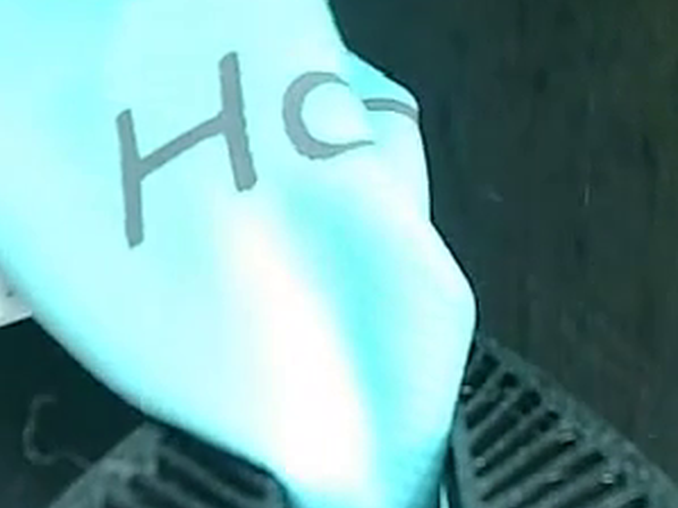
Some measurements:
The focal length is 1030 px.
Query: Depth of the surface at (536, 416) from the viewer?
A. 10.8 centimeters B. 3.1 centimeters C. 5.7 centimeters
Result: A. 10.8 centimeters
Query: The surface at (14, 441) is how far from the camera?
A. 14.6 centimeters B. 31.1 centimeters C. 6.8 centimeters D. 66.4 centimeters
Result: B. 31.1 centimeters
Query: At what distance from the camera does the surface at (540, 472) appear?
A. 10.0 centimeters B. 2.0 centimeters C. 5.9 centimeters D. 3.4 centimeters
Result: A. 10.0 centimeters
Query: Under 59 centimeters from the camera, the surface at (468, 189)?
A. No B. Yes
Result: B. Yes
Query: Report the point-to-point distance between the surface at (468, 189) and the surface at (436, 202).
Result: 1.0 centimeters.
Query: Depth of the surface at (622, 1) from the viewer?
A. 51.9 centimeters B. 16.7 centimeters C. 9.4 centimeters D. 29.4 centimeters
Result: D. 29.4 centimeters
